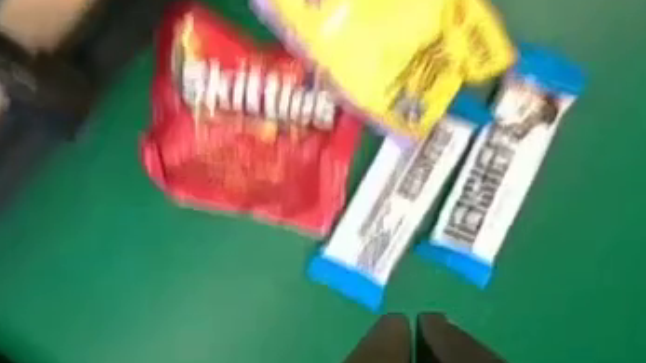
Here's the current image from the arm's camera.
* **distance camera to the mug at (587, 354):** not in this picture
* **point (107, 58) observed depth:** 216 mm
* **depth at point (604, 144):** 241 mm
